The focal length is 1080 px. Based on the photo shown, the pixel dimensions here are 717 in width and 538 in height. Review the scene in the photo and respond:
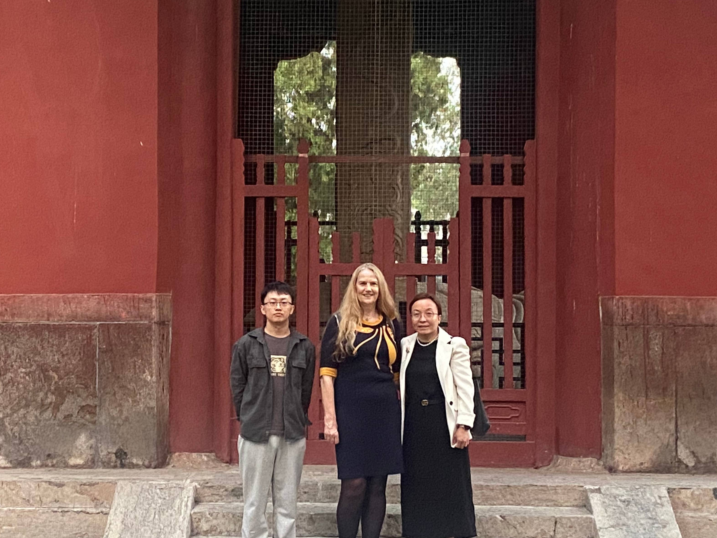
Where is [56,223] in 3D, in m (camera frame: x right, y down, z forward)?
(-1.90, -0.29, 6.76)

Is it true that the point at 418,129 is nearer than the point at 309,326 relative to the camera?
No

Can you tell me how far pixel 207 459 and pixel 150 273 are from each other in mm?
1280

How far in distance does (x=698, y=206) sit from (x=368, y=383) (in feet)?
8.60

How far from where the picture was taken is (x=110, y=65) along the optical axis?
6.79m

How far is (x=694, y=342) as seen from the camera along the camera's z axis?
21.9 feet

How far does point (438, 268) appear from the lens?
7.23 metres

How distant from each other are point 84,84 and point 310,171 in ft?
5.85

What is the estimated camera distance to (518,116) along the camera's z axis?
7.66 meters

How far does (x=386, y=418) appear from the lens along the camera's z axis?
211 inches

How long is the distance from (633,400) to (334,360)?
7.34 ft

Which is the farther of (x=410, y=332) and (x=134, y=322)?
(x=410, y=332)

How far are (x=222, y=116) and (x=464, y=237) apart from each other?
5.91ft

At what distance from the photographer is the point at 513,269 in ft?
25.7

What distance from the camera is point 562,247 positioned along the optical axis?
282 inches

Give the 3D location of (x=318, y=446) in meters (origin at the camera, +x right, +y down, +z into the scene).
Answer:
(-0.26, 1.17, 7.12)

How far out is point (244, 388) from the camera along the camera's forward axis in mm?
5452

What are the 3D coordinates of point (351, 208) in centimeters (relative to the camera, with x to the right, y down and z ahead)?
(-6, -46, 824)

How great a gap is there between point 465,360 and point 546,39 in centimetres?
277

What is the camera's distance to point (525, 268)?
7.24 metres
